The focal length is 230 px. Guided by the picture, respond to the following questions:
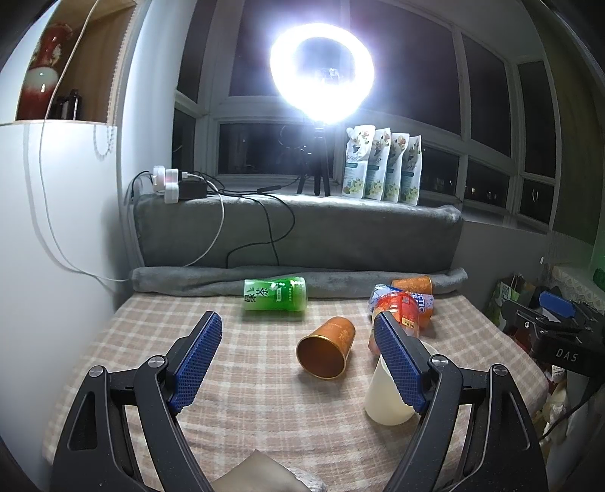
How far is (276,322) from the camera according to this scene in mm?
407

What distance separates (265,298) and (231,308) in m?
0.081

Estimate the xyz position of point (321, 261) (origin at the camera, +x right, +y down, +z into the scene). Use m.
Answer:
(0.052, 0.022, 0.513)

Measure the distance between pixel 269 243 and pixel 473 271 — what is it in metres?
0.609

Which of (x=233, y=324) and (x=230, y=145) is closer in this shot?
(x=233, y=324)

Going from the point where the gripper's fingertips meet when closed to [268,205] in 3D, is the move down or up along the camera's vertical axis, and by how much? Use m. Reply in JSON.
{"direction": "up", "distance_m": 0.128}

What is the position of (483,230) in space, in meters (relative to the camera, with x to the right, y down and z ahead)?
(0.548, -0.062, 0.525)

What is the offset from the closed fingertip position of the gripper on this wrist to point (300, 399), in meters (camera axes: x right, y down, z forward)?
(0.004, 0.153, 0.124)

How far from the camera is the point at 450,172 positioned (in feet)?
4.045

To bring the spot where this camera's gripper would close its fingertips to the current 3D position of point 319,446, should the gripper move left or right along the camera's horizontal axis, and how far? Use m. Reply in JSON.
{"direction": "right", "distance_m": 0.024}

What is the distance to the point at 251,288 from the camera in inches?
16.12

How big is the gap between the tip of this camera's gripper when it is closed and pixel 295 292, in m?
0.283

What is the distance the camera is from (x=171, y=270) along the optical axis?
1.467ft

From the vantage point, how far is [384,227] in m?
0.497

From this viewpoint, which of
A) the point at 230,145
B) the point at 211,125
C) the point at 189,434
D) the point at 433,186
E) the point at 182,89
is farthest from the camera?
the point at 433,186

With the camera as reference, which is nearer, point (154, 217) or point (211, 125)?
point (154, 217)

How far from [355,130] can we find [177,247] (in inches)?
22.95

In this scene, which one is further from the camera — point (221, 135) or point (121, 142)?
point (221, 135)

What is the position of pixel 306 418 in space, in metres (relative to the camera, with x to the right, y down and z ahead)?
(0.009, 0.198, 0.227)

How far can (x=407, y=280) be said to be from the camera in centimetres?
45.3

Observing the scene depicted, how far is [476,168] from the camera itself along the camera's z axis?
1198mm

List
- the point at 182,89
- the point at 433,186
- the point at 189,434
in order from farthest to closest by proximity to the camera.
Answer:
the point at 433,186, the point at 182,89, the point at 189,434

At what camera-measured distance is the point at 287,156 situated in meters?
1.172

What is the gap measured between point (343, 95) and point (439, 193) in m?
1.134

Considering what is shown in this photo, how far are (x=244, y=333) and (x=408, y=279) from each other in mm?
351

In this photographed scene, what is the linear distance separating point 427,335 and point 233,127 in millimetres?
1229

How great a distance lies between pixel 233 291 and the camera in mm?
466
